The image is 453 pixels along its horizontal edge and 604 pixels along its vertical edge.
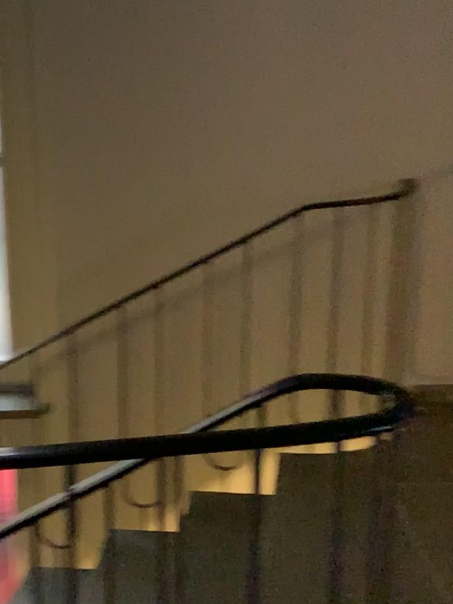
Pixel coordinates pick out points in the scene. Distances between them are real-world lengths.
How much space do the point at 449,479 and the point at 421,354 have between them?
73 centimetres

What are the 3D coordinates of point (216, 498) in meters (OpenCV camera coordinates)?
(-0.03, 0.69, 3.48)

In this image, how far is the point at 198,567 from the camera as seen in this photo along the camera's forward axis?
3.22 m

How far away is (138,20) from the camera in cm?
351

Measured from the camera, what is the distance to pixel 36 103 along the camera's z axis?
3594mm

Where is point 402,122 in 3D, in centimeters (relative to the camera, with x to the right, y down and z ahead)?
(66, -68, 370)

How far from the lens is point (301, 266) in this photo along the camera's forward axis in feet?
12.6

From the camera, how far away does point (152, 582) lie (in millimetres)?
3237

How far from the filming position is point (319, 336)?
389 cm

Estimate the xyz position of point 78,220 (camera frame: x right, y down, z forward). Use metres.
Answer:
(-0.56, -0.31, 3.71)

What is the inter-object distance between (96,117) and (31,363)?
39.9 inches

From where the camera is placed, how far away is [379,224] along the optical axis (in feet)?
12.5

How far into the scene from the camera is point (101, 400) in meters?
3.88

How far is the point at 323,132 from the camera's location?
368 centimetres
